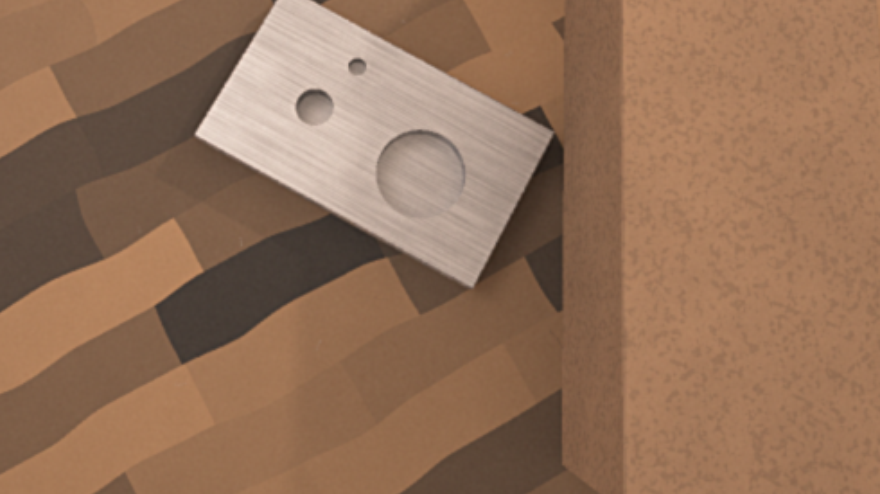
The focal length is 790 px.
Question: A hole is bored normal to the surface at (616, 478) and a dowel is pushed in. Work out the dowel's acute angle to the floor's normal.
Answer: 88°

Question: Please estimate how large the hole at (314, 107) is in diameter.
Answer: 1.6 centimeters

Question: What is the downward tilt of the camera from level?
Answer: 83°

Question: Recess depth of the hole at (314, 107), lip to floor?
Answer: 0.9 centimeters

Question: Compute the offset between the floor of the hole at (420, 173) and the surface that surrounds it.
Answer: 0.9 centimeters

